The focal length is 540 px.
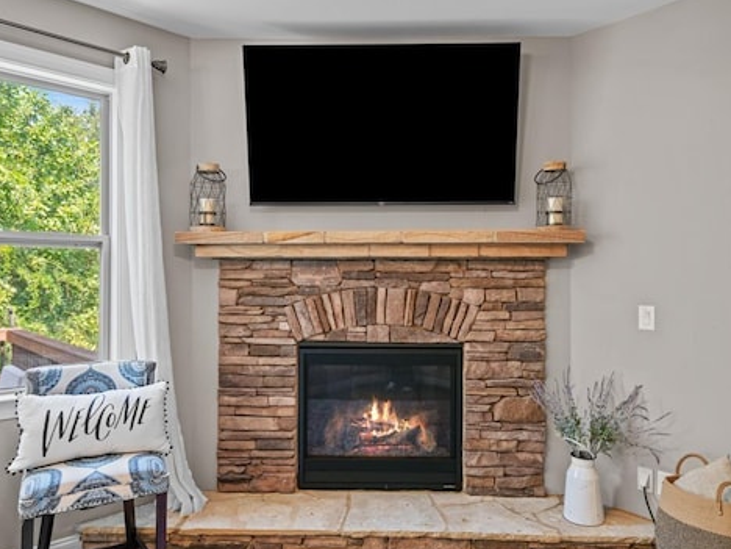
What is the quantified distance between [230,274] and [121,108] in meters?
0.94

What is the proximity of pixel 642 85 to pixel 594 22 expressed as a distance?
40 centimetres

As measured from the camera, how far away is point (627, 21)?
2539 millimetres

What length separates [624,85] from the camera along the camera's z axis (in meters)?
2.56

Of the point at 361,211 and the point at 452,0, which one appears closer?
the point at 452,0

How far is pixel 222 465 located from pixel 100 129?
5.84 ft

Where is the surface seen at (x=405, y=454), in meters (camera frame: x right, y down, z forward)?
(0.21, 0.94, 2.81)

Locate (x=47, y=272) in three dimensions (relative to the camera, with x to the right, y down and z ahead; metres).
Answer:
(-1.46, -0.01, 2.54)

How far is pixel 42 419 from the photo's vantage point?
1972mm

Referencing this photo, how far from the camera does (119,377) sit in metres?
2.25

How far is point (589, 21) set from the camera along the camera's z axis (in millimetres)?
2572

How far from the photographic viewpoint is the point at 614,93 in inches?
102

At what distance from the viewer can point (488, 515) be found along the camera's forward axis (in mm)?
2468

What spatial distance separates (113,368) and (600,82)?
8.58 ft

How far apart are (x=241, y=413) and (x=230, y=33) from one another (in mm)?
1951

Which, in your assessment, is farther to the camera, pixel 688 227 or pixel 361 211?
pixel 361 211

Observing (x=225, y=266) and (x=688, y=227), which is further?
(x=225, y=266)

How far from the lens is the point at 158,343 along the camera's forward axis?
2.58 meters

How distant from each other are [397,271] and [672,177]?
1.36m

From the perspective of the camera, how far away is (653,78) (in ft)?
8.09

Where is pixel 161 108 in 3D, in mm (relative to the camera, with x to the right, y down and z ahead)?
(-1029, -838, 2775)
